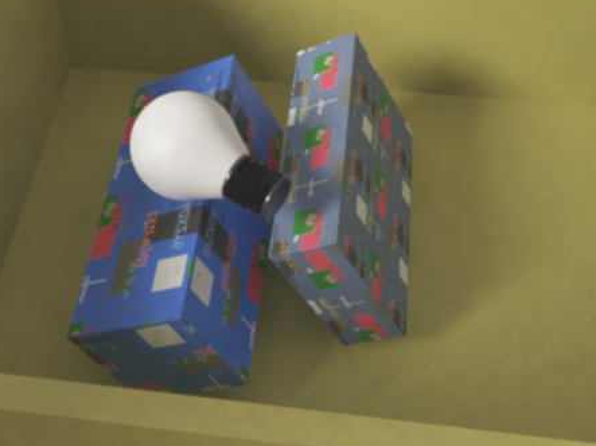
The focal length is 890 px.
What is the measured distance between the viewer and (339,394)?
1.691 feet

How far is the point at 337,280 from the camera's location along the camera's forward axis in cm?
48.2

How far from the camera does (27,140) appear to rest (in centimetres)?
59.2

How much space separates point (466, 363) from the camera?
532 millimetres

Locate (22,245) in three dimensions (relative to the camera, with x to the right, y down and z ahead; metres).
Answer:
(-0.181, 0.014, 0.573)

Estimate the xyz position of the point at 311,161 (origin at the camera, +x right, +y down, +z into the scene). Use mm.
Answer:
(7, -34, 502)

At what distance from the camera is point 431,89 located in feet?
2.195

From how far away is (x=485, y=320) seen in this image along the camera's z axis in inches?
21.71

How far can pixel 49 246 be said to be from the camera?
22.56 inches

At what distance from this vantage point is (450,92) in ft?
2.197

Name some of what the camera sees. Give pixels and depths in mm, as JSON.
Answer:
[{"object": "bulb", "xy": [202, 156], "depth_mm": 442}, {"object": "box", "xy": [346, 194], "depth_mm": 483}]
